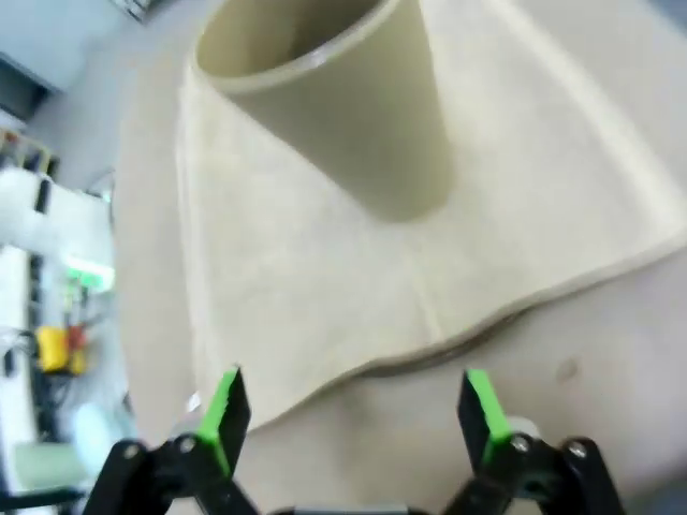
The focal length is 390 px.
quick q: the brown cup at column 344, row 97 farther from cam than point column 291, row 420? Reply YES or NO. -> NO.
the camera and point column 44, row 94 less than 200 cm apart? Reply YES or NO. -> NO.
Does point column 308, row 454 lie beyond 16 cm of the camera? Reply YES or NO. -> YES.
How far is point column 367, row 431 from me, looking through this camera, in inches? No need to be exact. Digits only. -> 9
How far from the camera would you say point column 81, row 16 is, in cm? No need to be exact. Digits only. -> 245
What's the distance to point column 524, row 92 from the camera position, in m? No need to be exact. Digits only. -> 0.22
